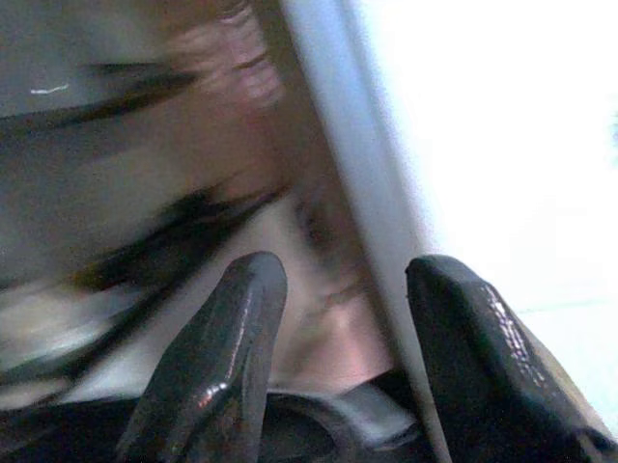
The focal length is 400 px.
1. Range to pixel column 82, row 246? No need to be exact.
89 centimeters
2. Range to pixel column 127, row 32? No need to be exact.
79 centimeters
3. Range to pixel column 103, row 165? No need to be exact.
84 centimeters
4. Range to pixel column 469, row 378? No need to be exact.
7 centimeters
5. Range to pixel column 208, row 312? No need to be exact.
7 centimeters
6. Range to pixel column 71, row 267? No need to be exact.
91 centimeters
